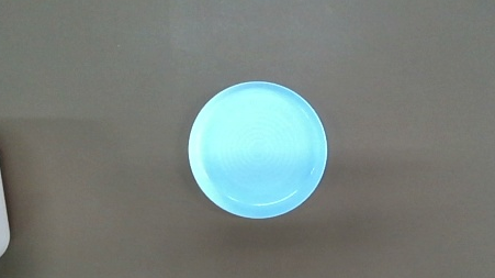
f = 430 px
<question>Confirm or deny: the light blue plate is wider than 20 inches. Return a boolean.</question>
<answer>False</answer>
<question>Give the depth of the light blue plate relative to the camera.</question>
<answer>About 23 inches from the camera.</answer>
